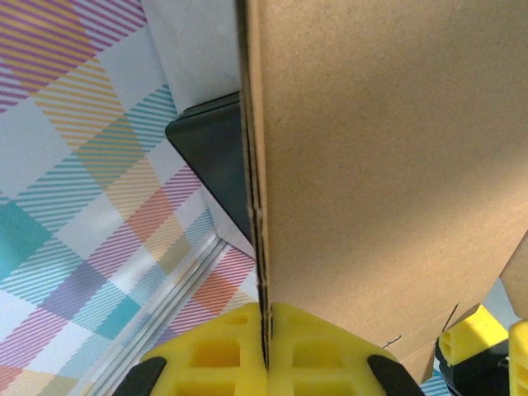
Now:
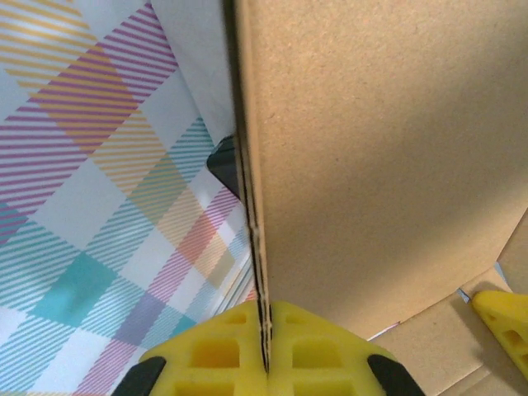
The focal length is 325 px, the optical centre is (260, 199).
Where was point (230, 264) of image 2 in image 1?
[185, 250]
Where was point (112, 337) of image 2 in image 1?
[39, 305]
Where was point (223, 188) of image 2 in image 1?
[185, 167]
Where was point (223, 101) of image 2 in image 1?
[189, 67]
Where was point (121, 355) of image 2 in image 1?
[48, 327]
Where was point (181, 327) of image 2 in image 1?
[124, 308]
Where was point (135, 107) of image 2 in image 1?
[93, 54]
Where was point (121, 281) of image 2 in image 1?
[56, 244]
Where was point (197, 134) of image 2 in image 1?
[161, 101]
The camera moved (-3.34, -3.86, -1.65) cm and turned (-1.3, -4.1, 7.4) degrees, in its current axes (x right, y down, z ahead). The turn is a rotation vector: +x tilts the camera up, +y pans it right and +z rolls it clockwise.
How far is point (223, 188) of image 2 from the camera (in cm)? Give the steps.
Match in image 1: (185, 167)
Lens distortion: small
Without the rotation = (185, 167) rotated by (1.3, 4.1, -7.4) degrees = (205, 168)
Parallax in y = 168 − 188 = -20 px
Pixels from centre = 168 − 199 = -31 px
Depth = (focal length × move down − pixels from centre × move ahead) / parallax = (325 × (-3.86) − (-31) × (-1.65)) / (-20) = (-1254.5 − 51.15) / (-20) = -1305.65 / (-20) = 65.3 cm
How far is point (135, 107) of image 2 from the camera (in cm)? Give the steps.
Match in image 1: (93, 54)
Lens distortion: small
Without the rotation = (93, 54) rotated by (1.3, 4.1, -7.4) degrees = (103, 71)
Parallax in y = 71 − 107 = -36 px
Pixels from centre = 71 − 199 = -128 px
Depth = (focal length × move down − pixels from centre × move ahead) / parallax = (325 × (-3.86) − (-128) × (-1.65)) / (-36) = (-1254.5 − 211.2) / (-36) = -1465.7 / (-36) = 40.7 cm
